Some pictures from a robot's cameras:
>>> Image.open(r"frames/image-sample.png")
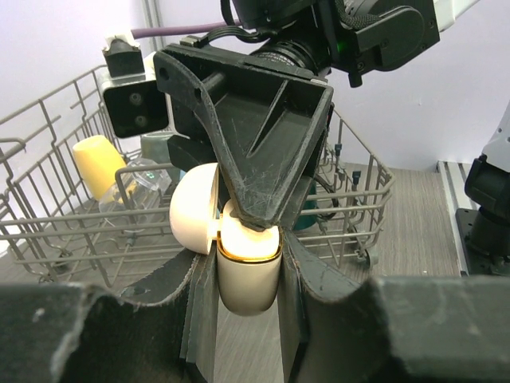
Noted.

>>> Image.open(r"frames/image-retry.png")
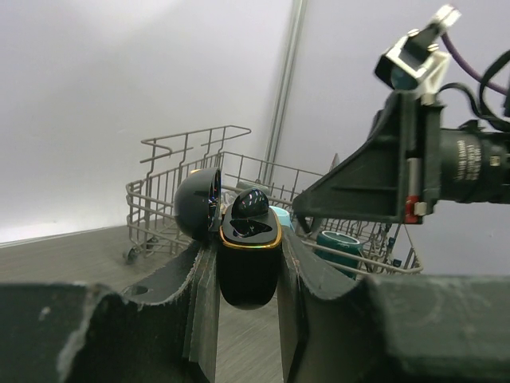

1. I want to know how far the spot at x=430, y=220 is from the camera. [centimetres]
approximately 77.5 cm
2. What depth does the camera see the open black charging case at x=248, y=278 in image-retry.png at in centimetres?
approximately 12.1 cm
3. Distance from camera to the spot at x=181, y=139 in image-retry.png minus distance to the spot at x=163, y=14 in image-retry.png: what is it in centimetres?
approximately 13.8 cm
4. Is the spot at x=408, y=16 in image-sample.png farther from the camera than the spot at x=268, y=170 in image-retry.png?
nope
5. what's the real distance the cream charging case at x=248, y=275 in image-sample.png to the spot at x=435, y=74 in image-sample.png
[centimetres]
approximately 72.3 cm
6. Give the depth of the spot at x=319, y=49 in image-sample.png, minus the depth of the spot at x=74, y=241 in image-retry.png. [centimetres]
-40.1 cm
